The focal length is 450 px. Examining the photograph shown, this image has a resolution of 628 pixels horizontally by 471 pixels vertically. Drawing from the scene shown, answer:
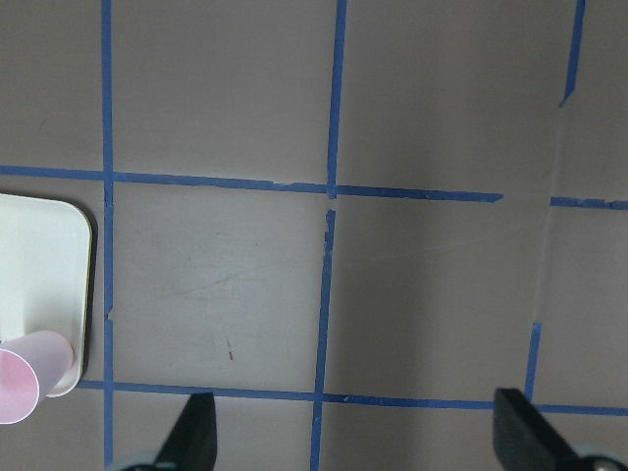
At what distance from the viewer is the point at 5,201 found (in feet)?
1.60

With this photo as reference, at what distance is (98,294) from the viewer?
50.7 cm

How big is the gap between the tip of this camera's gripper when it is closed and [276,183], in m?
0.35

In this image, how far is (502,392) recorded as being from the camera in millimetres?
141

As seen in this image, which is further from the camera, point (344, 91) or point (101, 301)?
point (101, 301)

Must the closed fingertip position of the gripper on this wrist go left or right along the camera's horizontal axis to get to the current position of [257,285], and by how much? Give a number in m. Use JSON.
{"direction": "left", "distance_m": 0.078}

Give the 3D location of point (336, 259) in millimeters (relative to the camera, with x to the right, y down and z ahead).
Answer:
(21, 25, 502)

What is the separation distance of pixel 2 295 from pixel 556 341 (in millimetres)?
625

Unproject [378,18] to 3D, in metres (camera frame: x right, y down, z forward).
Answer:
(0.063, -0.225, 0.466)

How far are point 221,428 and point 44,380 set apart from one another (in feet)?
0.64

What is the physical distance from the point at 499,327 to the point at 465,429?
0.13 meters

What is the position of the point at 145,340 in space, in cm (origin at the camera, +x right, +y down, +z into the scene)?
(-19.4, 11.6, 51.5)

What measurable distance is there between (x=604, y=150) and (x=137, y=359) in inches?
22.20

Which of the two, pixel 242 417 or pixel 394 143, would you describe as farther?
pixel 242 417

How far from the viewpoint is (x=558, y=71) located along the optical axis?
1.555ft

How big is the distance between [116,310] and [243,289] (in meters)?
0.14

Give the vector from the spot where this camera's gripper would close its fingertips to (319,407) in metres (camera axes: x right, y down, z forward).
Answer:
(-0.009, 0.140, 0.367)

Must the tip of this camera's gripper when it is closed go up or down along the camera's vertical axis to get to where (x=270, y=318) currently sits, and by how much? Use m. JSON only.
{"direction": "down", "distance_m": 0.034}

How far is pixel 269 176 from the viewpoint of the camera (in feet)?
1.60

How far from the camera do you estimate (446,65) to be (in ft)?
1.55

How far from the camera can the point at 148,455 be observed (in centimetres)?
53.6

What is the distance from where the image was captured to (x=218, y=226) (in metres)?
0.50

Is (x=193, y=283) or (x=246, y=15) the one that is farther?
(x=193, y=283)

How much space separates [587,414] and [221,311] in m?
0.44

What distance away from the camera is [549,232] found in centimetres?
49.9
